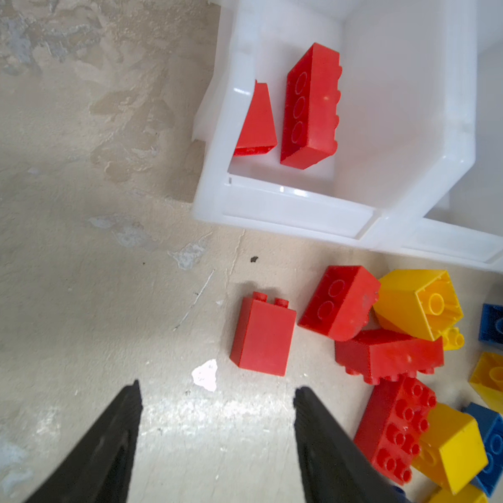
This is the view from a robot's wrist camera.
Verify: TCP axis passes within 3 cm of the red brick at pixel 260,340.
Answer: Nope.
How far is the red brick at pixel 260,340 from where the picture was taken in centimeters?
Answer: ~16.9 cm.
